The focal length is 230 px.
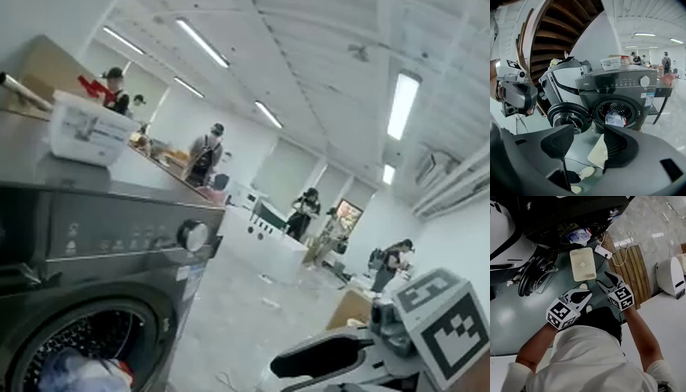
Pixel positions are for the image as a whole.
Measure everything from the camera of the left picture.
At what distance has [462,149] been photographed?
1991 millimetres

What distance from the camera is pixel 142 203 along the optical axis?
0.38 meters

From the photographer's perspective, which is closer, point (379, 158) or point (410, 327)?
point (410, 327)

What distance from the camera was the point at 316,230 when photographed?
16.473 ft

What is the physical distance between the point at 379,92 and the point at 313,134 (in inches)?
128.17

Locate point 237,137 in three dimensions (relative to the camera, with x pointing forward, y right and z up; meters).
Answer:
(6.218, -0.237, 1.477)

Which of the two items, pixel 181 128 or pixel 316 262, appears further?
pixel 181 128

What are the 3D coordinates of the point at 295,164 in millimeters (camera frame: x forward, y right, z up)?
(5551, 1149, 779)

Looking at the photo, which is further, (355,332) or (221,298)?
(221,298)

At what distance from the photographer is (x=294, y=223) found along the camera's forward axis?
4.12 m

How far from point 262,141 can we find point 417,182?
3723 millimetres

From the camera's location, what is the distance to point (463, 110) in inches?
61.47

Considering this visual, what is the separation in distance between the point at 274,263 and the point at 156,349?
9.241 feet

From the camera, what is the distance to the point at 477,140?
5.468 ft

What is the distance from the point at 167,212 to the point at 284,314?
7.706 feet

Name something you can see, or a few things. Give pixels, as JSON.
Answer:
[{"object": "washing machine", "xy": [34, 257]}]

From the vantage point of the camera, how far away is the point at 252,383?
4.052 feet

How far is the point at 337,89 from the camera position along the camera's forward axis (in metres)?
3.07
